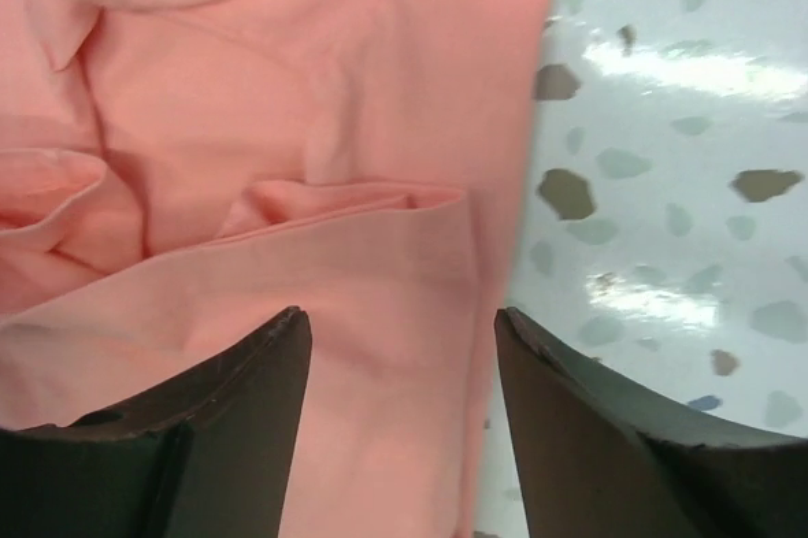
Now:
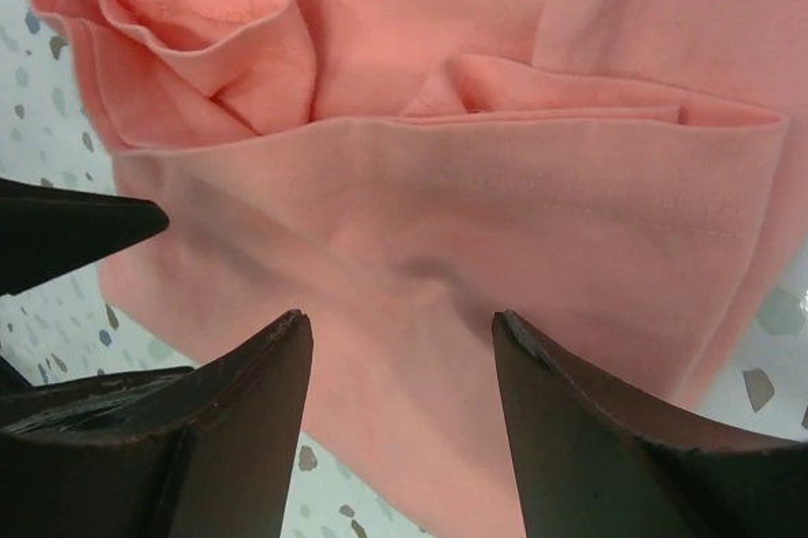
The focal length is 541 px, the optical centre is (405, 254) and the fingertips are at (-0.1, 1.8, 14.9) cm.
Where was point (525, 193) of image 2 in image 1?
[321, 273]
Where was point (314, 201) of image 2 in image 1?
[160, 320]
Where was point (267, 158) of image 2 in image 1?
[114, 293]
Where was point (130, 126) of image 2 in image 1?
out of view
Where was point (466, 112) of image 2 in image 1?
[267, 225]
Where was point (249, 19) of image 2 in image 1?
[74, 186]
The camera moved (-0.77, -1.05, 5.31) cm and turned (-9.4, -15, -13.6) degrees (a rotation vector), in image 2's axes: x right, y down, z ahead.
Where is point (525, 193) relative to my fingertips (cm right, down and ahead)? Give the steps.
Same point in image 1: (321, 273)
Lens distortion: small
Without the rotation = (321, 273) rotated by (9.4, 15, 13.6) degrees = (471, 181)
Disparity in x = 471 - 525 = -54 px
Pixels from centre = 471 - 405 = 66 px
Depth = (focal length * move right - pixels from centre * move ahead) / disparity = (541 * (-0.77) - 66 * 5.31) / (-54) = (-416.57 - 350.46) / (-54) = -767.03 / (-54) = 14.2 cm
Right of the camera = (x - centre x) * depth / focal length = (525 - 405) * 14.2 / 541 = 3.1 cm
Down from the camera = (y - centre y) * depth / focal length = (193 - 254) * 14.2 / 541 = -1.6 cm
From the fingertips = (right, down, depth) - fingertips = (3.1, -1.6, 14.2) - (-0.1, 1.8, 14.9) = (3.2, -3.4, -0.7) cm
Between the fingers? no
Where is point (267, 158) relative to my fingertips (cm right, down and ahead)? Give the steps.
Same point in image 1: (114, 293)
Lens distortion: small, but there's too little parallax to triangulate reliably
Depth ~ 16.7 cm
Right of the camera = (x - centre x) * depth / focal length = (267 - 405) * 16.7 / 541 = -4.3 cm
Down from the camera = (y - centre y) * depth / focal length = (158 - 254) * 16.7 / 541 = -3.0 cm
From the fingertips = (right, down, depth) - fingertips = (-4.3, -3.0, 16.7) - (-0.1, 1.8, 14.9) = (-4.2, -4.8, 1.8) cm
Between the fingers? no
